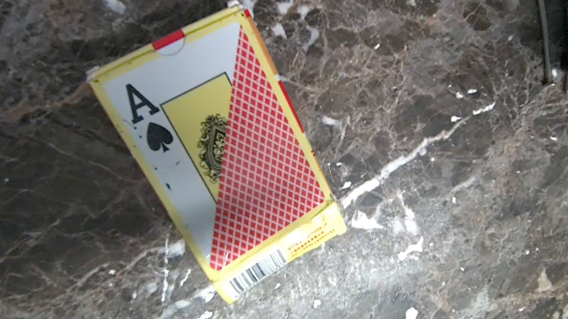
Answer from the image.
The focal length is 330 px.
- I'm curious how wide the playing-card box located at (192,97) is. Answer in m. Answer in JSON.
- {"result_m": 0.065}
